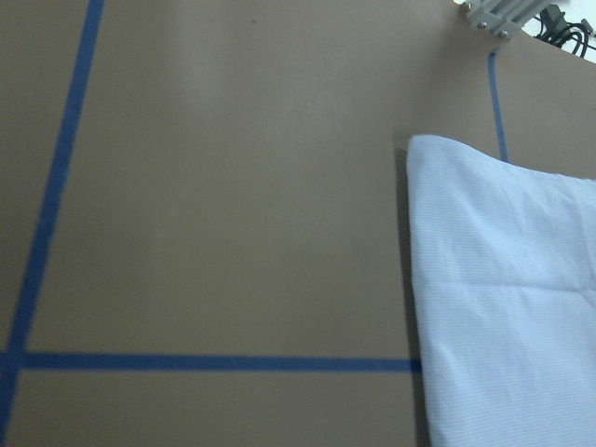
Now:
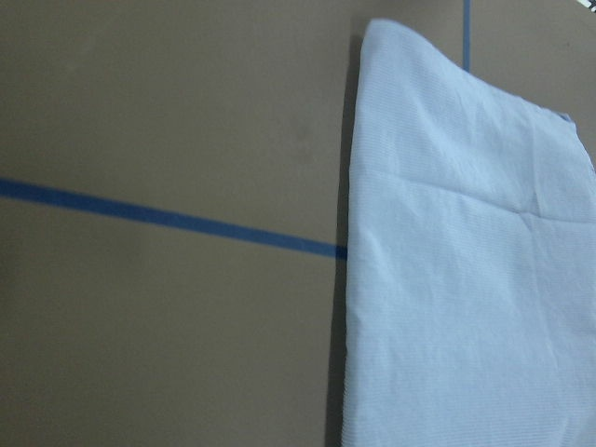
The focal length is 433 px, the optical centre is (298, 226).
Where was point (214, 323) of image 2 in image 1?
out of view
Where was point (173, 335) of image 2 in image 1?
out of view
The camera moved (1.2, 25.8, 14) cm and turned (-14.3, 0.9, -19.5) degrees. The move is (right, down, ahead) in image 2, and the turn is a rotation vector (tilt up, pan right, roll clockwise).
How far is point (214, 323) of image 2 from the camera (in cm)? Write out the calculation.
In image 1: out of view, so can't triangulate
Estimated depth: about 22.3 cm
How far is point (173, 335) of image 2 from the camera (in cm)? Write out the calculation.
In image 1: out of view, so can't triangulate
Estimated depth: about 21.3 cm
